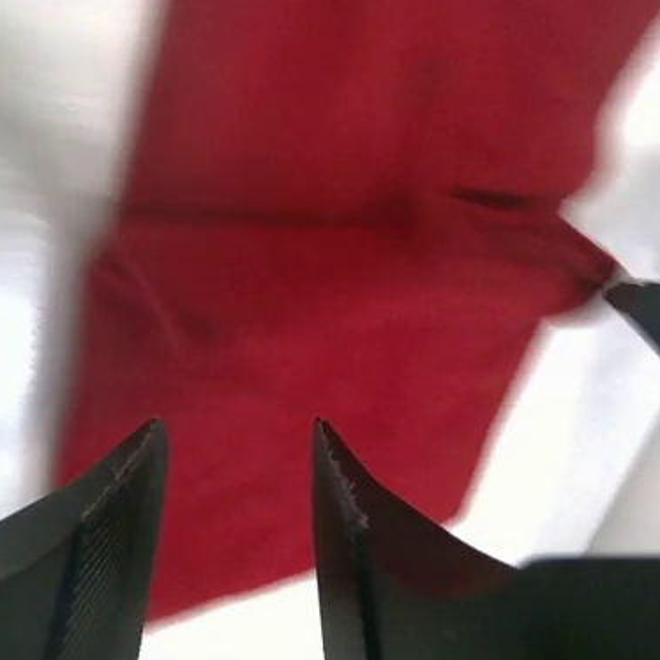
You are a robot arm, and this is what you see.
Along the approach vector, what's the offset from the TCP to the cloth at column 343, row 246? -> The remaining forward travel before the fingers are even with the cloth is 105 millimetres.
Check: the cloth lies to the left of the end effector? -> no
